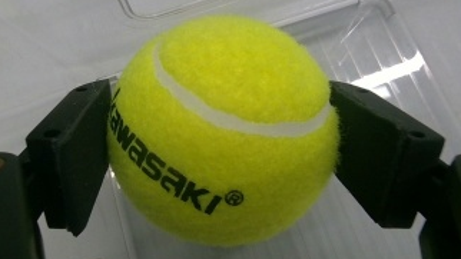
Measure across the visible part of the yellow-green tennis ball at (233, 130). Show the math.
True span ~ 6.9 cm
Edge pixels: (108, 130), (337, 130)
Apparent span = 337 - 108 = 229 px
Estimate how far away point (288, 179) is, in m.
0.082
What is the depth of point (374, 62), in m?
0.140
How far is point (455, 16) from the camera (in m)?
0.143
